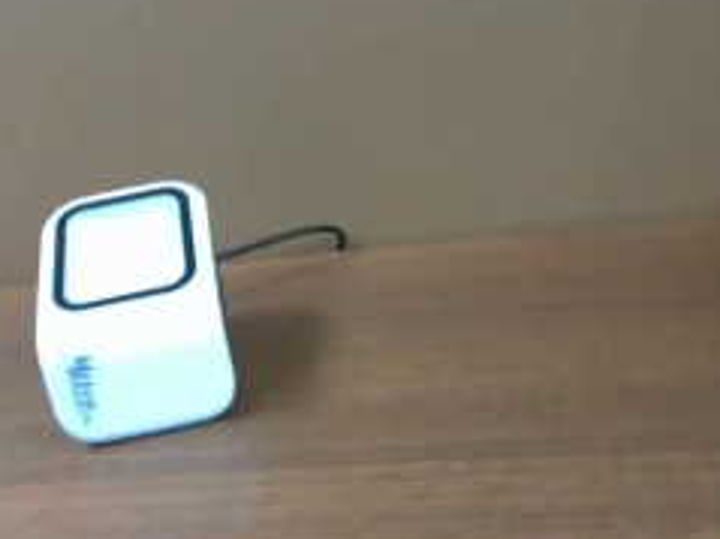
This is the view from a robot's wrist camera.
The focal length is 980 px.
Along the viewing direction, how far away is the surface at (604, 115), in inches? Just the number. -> 23.0
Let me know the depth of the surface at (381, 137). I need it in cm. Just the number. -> 60.6
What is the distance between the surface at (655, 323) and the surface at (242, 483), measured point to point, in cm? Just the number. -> 22.2
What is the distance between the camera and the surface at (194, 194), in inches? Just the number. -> 20.7
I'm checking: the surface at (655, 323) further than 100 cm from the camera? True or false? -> false
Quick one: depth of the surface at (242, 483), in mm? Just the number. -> 429
